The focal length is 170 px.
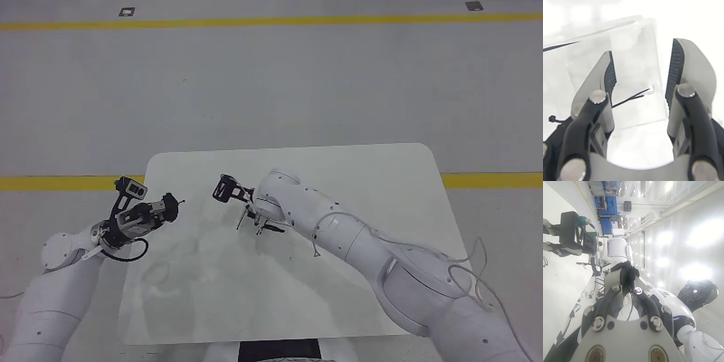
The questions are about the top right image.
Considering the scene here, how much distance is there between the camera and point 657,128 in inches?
9.03

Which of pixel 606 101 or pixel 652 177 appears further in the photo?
pixel 606 101

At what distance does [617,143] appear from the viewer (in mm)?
235

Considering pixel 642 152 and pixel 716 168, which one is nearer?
pixel 716 168

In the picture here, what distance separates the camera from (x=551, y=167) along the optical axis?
77mm

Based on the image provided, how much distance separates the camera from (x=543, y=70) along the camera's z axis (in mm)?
177

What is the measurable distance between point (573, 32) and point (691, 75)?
0.398ft

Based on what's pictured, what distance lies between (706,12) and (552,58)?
0.162m

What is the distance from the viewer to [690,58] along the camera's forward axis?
0.318 feet

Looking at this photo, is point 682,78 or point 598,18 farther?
point 598,18

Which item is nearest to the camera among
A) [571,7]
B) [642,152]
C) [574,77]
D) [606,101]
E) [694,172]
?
[694,172]

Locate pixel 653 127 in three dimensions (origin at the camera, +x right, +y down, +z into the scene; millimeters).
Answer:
(26, 43, 229)

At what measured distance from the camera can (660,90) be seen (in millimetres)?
202

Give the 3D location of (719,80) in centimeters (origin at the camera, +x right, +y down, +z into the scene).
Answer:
(10.3, -1.3, 20.4)

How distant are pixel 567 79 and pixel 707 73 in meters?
0.142

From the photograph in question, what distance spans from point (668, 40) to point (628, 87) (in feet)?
0.221

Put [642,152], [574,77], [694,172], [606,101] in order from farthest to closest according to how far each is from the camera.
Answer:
[642,152], [574,77], [606,101], [694,172]

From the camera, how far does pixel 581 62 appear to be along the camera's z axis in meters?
0.176

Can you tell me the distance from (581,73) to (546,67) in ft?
0.111

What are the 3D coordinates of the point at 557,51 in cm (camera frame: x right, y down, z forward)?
(-7.5, -4.0, 16.8)

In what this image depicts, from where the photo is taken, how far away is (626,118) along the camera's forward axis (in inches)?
8.56

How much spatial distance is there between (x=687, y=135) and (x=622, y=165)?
0.645 feet

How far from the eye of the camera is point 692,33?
0.561 ft
